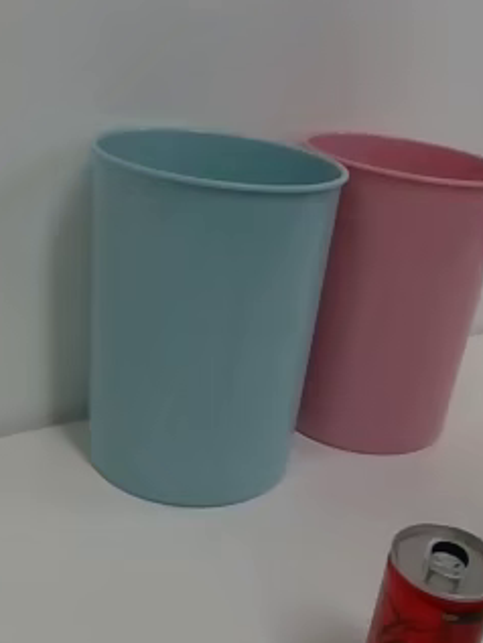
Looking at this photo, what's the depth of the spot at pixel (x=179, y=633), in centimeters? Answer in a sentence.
Its depth is about 43.3 cm.
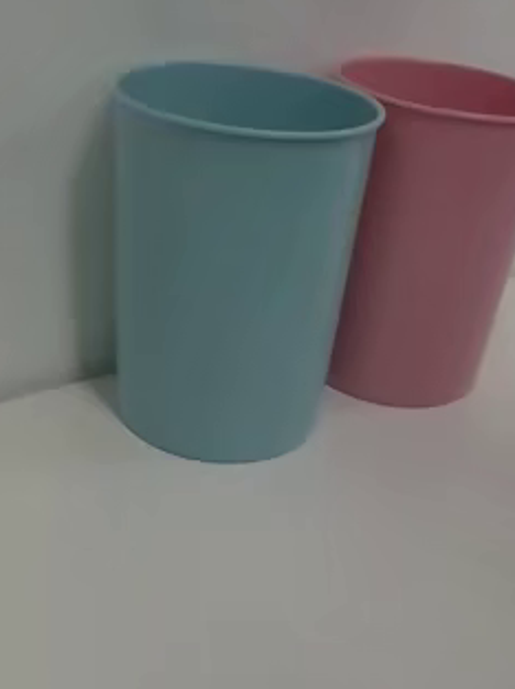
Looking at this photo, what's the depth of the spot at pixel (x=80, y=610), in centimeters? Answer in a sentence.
Its depth is about 46.0 cm.
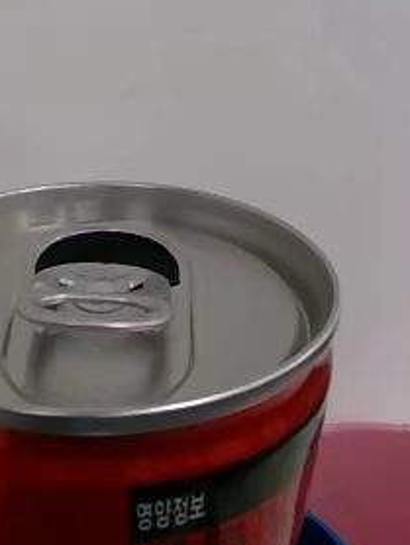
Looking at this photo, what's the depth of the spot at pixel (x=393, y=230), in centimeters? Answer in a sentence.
Its depth is about 33.9 cm.
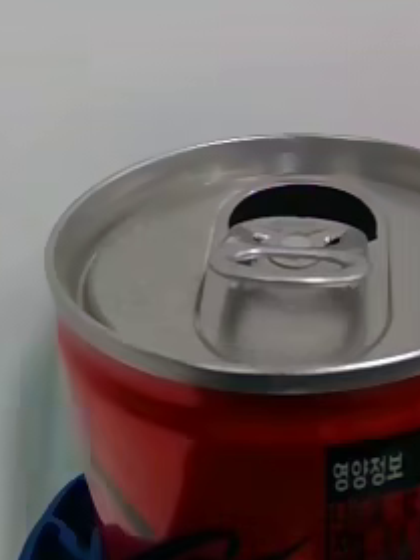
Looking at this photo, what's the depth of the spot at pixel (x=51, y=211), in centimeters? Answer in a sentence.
Its depth is about 38.5 cm.
